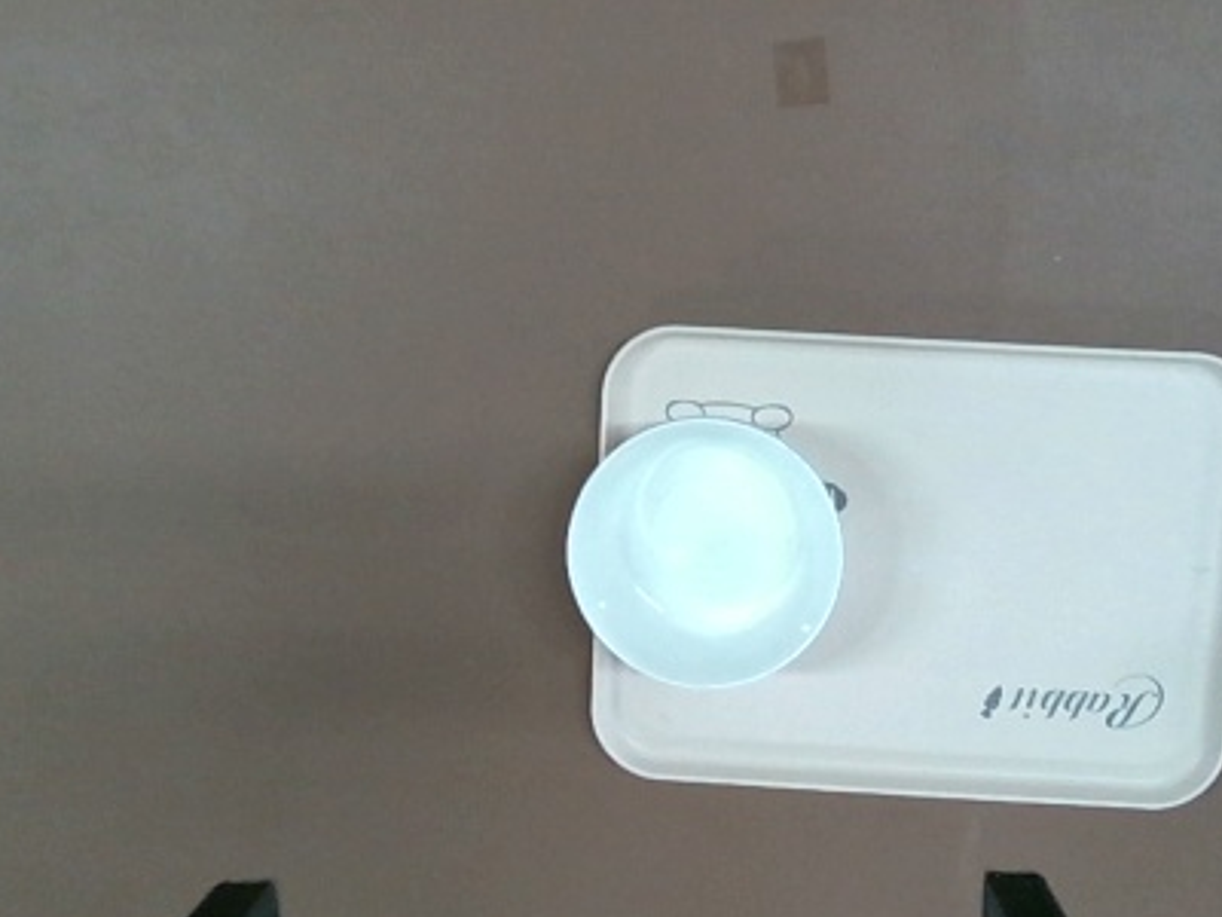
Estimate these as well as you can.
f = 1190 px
### Can I get the width of the bowl at (707,551) (cm)? A rough figure will do. Just the number.
12

### The bowl at (707,551) — depth (cm)? A rough figure will do. Just the number.
55

